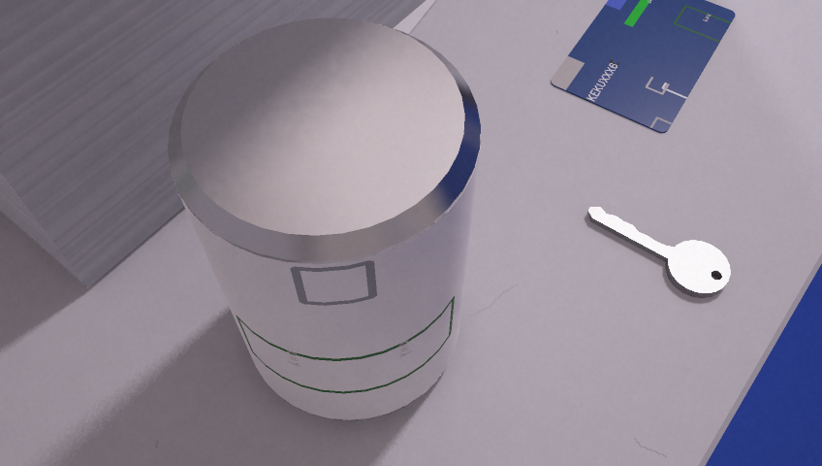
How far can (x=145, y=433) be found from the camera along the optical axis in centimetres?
25.1

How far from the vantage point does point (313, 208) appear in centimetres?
16.5

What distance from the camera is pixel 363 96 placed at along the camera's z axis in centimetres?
18.2

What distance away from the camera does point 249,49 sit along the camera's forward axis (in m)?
0.19

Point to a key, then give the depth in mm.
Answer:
(679, 259), 281 mm

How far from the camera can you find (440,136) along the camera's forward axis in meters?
0.18

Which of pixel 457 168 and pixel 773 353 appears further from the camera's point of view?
pixel 773 353

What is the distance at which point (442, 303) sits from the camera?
208 mm

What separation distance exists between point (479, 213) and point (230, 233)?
0.15 m

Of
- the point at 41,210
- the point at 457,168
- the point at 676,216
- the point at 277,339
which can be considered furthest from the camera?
the point at 676,216

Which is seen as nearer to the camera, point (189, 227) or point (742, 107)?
point (189, 227)

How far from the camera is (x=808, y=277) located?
0.28 metres

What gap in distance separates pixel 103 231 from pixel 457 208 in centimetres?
15.0

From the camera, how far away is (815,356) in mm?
1120

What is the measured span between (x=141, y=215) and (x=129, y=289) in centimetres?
2.8

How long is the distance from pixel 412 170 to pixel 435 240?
17 millimetres

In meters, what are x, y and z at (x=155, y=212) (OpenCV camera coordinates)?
(-0.095, -0.008, 0.285)

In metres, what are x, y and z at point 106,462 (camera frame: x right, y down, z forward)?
(-0.098, 0.073, 0.246)
